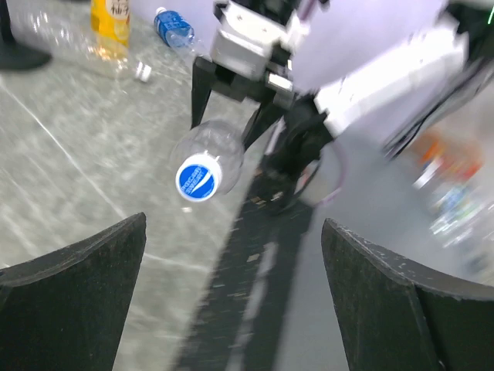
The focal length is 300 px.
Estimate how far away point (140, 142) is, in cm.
49.5
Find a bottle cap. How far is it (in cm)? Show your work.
Position in the image: (197, 179)
Edges: (187, 200), (209, 155)
Span in pixels = sqrt((209 - 187)^2 + (200 - 155)^2) = 50 px
Real span: about 3.4 cm
Depth = focal length * real span / span in pixels = 300 * 3.4 / 50 = 20.4 cm
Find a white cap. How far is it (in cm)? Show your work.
Position in the image: (203, 160)
Edges: (185, 198), (212, 157)
Span in pixels = sqrt((212 - 185)^2 + (198 - 157)^2) = 49 px
Real span: about 3.4 cm
Depth = focal length * real span / span in pixels = 300 * 3.4 / 49 = 20.8 cm
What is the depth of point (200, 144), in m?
0.240
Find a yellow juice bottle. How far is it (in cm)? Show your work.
Position in the image: (110, 15)
Edges: (91, 23), (129, 23)
Span in pixels = 129 - 91 = 38 px
Real span: about 6.5 cm
Depth = focal length * real span / span in pixels = 300 * 6.5 / 38 = 51.3 cm
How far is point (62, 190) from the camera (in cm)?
40.0
